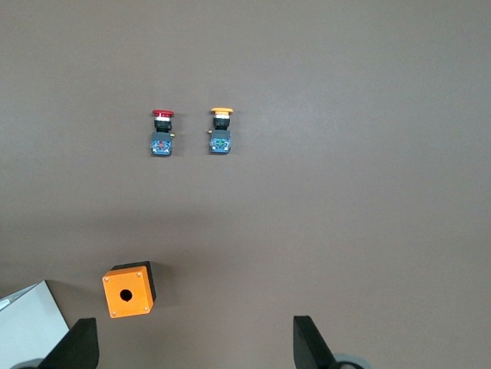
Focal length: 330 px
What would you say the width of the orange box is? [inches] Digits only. 3.3
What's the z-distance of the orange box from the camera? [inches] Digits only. 22.8
